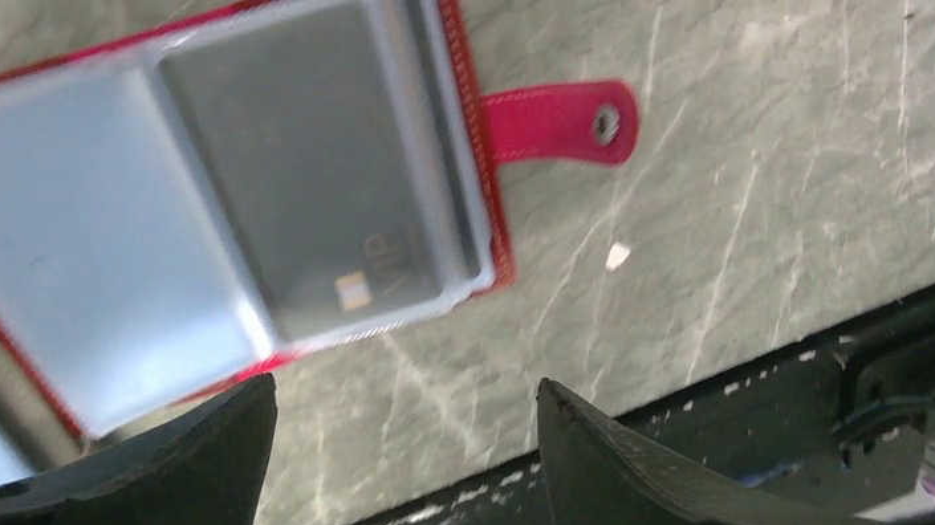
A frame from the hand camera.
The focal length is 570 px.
**If an object at the centre and the card holder at x=196, y=199 were listed from left to right, would the card holder at x=196, y=199 be listed after or before the centre object?**
before

**Seen through the back of a slide of this image, which side holds the card holder at x=196, y=199, right or left?**
right

